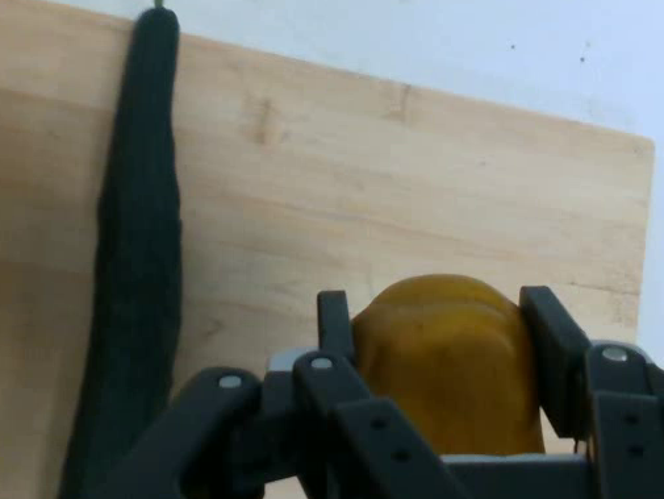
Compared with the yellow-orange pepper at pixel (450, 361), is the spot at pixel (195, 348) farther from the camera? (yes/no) yes
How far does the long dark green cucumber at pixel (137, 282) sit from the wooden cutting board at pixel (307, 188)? around 0.087 m
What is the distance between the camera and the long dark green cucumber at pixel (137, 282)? around 0.320 m
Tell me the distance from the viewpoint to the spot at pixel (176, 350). around 0.332 m
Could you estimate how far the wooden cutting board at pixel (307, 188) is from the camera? around 0.357 m
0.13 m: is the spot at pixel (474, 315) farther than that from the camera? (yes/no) yes
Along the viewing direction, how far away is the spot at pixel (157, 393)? around 0.314 m
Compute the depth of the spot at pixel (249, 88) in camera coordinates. around 0.362 m
